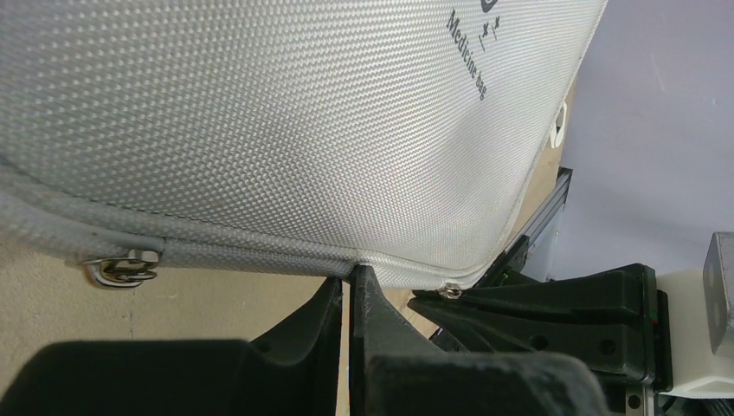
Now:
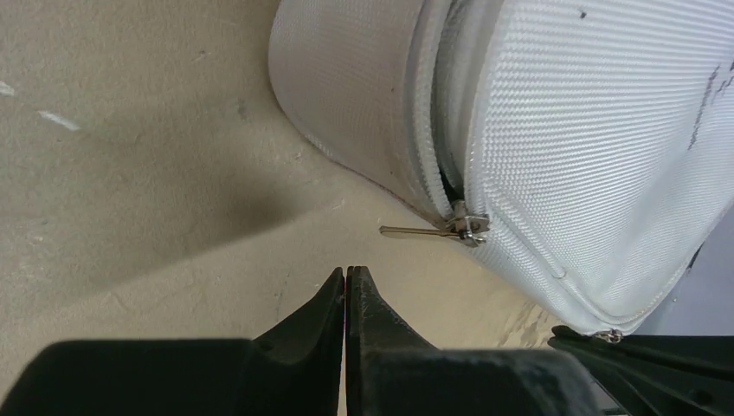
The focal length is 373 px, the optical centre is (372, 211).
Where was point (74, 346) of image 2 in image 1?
on the gripper
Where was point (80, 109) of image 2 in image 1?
out of view
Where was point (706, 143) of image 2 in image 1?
[503, 99]
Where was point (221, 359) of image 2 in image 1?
on the gripper
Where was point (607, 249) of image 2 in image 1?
[431, 208]
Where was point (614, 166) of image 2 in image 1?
[403, 134]
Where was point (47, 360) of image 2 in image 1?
on the gripper
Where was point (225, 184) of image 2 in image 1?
hidden
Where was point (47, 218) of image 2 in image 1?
out of view
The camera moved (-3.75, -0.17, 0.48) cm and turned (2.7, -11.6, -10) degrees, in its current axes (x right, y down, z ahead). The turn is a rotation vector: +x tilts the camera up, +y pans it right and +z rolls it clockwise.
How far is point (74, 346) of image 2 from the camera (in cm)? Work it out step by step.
Same point in image 1: it moves with the camera, so can't triangulate
Estimated depth ~ 3.5 cm
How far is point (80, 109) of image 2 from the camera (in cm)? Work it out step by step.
Same point in image 1: out of view, so can't triangulate
Estimated depth ~ 11.1 cm
